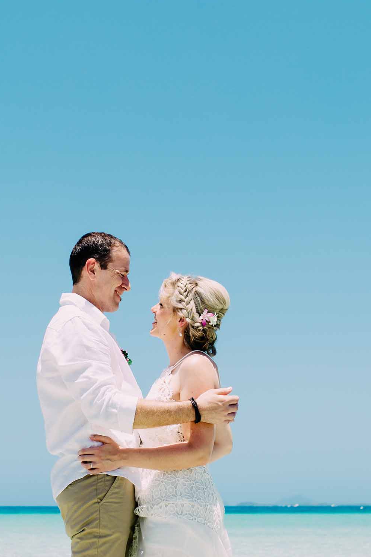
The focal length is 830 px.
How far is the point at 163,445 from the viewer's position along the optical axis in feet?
13.8

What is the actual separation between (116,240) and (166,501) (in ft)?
4.59

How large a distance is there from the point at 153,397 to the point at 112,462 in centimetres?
44

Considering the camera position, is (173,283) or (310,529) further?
(310,529)

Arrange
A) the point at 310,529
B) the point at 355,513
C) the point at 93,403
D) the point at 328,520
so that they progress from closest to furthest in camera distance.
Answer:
the point at 93,403
the point at 310,529
the point at 328,520
the point at 355,513

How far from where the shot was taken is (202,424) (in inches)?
160

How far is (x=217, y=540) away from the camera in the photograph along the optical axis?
4.24 metres

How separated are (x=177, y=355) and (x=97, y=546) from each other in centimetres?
107

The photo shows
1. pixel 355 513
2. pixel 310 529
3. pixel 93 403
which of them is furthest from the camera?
pixel 355 513

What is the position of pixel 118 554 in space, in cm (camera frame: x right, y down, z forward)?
(-35, 142, 420)

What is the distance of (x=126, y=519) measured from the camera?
423 centimetres

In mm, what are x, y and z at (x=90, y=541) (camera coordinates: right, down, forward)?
(-485, 1348, 4180)

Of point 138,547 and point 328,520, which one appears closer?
point 138,547

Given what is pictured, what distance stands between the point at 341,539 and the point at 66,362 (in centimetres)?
1987

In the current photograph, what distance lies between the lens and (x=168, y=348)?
4460 millimetres

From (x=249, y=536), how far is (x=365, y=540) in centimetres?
386

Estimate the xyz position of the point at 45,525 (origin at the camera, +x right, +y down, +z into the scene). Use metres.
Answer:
(-5.85, 10.28, 34.15)

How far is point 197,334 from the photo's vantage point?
14.0 feet

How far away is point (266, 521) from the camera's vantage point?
41886mm

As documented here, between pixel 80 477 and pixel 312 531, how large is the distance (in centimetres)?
2464

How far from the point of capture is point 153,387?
4440 mm

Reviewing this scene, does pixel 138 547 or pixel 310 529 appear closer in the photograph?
pixel 138 547

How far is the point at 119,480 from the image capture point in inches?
166
